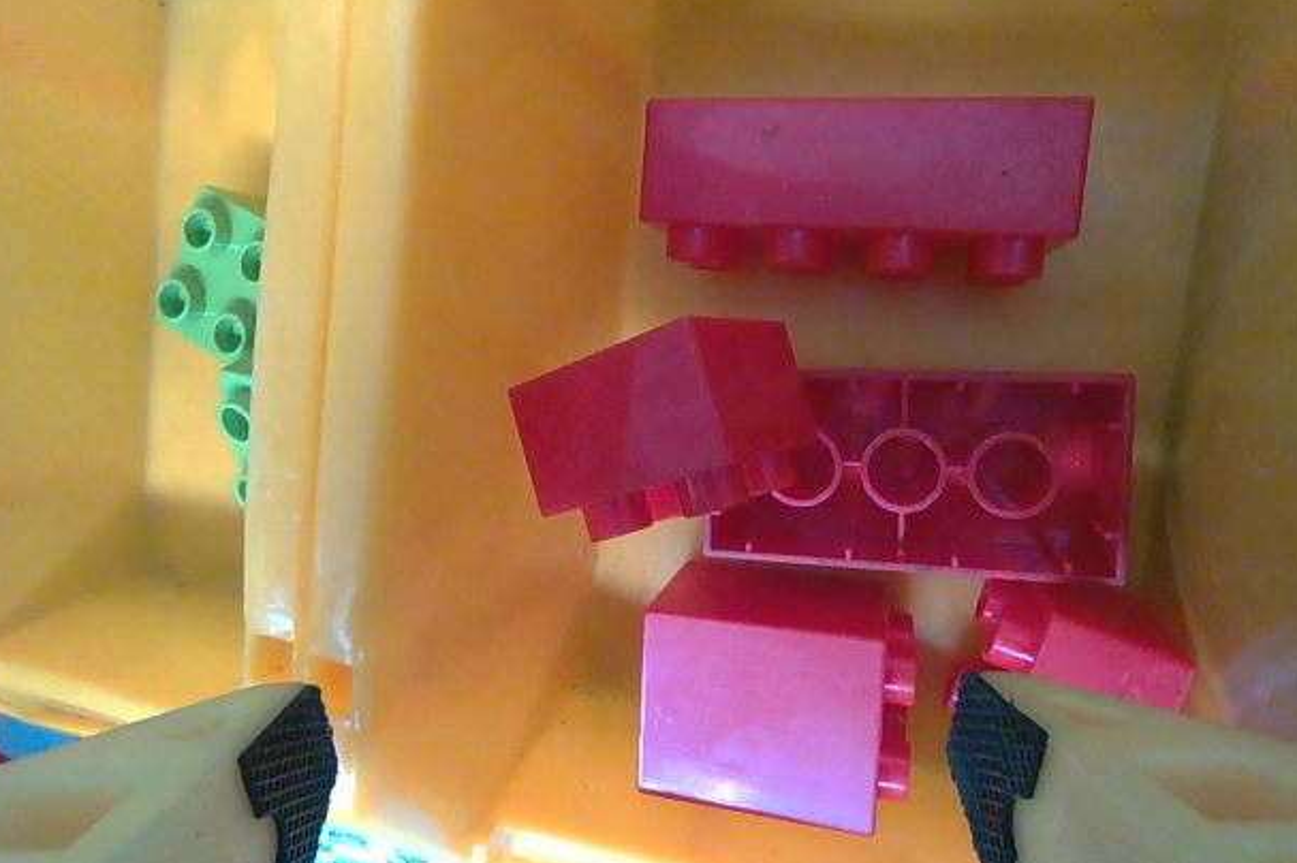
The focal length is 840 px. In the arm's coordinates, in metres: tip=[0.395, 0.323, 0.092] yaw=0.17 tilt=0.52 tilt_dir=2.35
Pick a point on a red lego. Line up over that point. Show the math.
Red lego: at (904, 176)
Going straight down, the gripper lands at: (719, 620)
Error right in the image ≈ 0.029 m
Error up in the image ≈ 0.066 m
Image right, in the arm's axes = (cos(yaw), sin(yaw)) = (cos(0.17), sin(0.17)) = (0.986, 0.169)
Image up, in the arm's axes = (-sin(yaw), cos(yaw)) = (-0.169, 0.986)
Move = error right · image right + error up · image up = 0.029 · (0.986, 0.169) + 0.066 · (-0.169, 0.986) = (0.017, 0.070) m
Target = tip + move = (0.395, 0.323) + (0.017, 0.070) = (0.412, 0.393) m
Distance to move = √(0.017² + 0.070²) = 0.072 m
Already lined up (within 0.02 m)? 0.072 ≥ 0.02, so no
